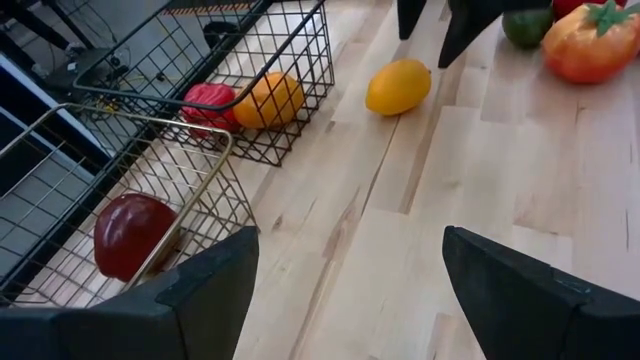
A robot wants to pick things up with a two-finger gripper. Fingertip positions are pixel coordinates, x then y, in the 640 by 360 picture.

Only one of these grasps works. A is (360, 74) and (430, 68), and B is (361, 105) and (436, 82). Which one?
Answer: B

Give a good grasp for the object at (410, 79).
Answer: [[364, 107], [434, 79]]

